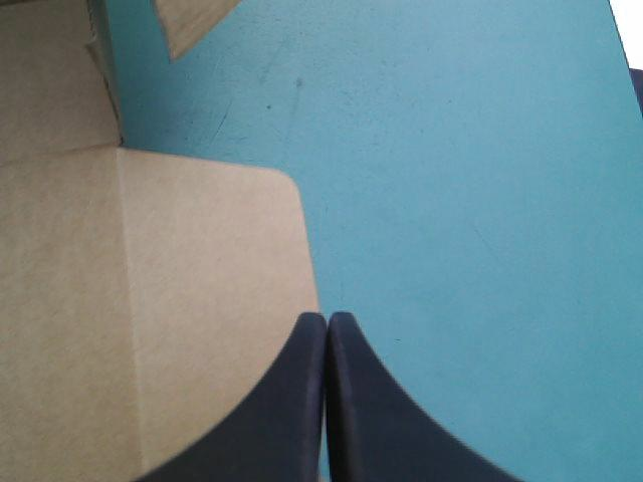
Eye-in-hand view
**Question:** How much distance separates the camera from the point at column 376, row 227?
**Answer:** 36.7 centimetres

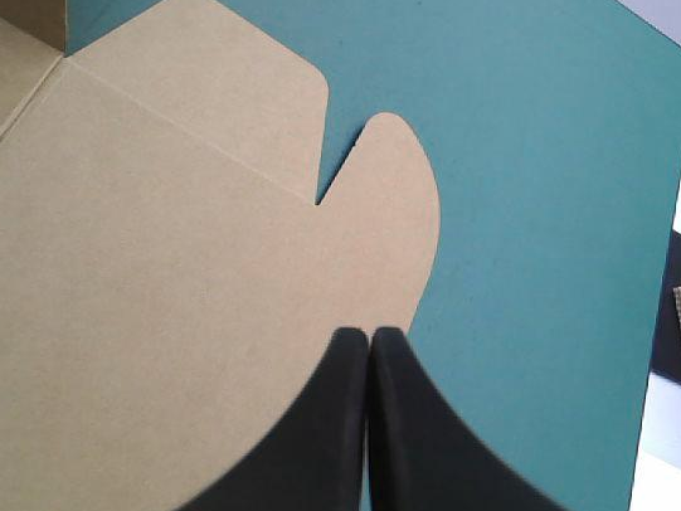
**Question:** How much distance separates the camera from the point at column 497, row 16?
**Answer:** 53.9 centimetres

